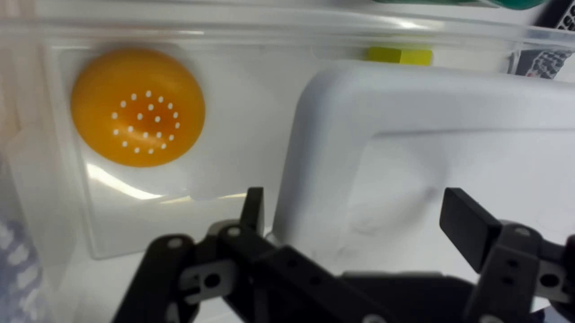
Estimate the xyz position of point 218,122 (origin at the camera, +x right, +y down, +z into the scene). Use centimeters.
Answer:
(-4.8, -2.7, 22.3)

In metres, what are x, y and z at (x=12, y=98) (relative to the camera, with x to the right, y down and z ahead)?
(-0.142, -0.033, 0.169)

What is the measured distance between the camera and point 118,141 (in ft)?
0.588

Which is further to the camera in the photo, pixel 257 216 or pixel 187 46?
pixel 187 46

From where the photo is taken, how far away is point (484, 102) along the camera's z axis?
0.146m

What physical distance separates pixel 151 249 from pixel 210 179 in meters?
0.135

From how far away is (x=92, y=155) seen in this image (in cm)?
19.7

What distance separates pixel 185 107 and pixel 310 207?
0.327ft

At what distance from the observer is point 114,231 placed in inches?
8.81

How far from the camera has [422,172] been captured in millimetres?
152

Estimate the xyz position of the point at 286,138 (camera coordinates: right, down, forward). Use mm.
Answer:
(-2, -18, 251)

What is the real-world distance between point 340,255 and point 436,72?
0.090 meters

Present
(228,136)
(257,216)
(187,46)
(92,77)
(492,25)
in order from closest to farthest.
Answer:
(257,216) < (92,77) < (187,46) < (228,136) < (492,25)

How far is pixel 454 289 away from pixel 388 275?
0.017 meters

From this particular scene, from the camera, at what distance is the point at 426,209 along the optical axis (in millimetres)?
165

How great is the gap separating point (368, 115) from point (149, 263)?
90mm

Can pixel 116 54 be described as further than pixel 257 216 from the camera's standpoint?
Yes

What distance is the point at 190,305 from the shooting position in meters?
0.110

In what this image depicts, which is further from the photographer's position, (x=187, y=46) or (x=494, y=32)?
(x=494, y=32)

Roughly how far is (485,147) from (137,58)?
0.602ft

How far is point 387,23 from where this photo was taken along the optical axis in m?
0.242

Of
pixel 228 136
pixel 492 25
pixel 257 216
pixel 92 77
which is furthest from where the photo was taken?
pixel 492 25

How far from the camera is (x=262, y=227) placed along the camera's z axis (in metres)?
0.141
